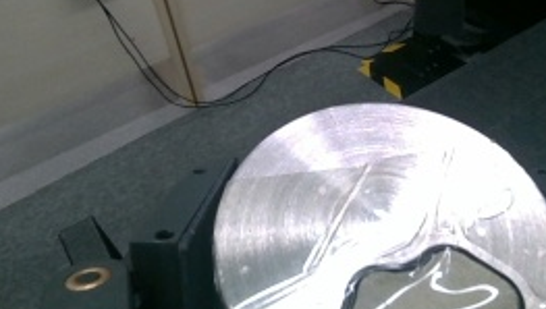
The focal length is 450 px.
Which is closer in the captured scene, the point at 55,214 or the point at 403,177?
the point at 403,177

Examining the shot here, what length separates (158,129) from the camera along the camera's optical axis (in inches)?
63.96

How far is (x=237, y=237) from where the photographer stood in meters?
0.076

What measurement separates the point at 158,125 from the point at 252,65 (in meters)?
0.418

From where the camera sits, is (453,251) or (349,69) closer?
(453,251)

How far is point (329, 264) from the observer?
7.2 centimetres

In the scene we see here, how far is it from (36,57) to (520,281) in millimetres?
1419

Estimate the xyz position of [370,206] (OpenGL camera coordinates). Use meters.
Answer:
(0.017, -0.009, -0.077)

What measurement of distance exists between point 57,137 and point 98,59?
36.3cm

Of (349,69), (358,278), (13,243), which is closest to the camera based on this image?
(358,278)

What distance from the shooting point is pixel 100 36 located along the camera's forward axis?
1.334 meters

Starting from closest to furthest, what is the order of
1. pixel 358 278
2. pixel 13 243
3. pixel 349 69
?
pixel 358 278, pixel 13 243, pixel 349 69

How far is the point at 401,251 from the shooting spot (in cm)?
7.2

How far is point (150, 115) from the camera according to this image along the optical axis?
1634 mm

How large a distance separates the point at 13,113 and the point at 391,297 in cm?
148.5

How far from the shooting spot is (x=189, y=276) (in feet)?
0.246

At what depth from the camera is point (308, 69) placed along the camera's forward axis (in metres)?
1.789

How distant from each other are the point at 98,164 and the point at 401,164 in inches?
61.42

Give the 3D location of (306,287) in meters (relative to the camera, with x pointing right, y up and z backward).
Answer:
(0.005, -0.021, -0.070)

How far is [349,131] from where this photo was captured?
0.088m

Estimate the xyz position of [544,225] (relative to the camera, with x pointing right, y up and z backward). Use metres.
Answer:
(0.047, -0.012, -0.073)

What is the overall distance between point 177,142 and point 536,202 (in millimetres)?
1537

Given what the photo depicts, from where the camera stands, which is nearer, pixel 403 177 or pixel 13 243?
pixel 403 177
